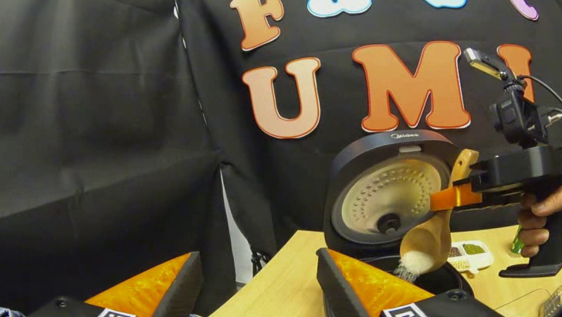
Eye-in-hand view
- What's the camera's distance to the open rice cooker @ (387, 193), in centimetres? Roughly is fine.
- 35 centimetres
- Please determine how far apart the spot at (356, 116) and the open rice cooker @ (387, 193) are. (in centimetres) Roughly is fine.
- 49 centimetres
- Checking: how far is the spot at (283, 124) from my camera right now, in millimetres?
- 918 millimetres
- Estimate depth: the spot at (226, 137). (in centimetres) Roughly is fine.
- 108 centimetres
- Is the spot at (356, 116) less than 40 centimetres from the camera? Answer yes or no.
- no
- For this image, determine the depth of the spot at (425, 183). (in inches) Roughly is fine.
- 13 inches
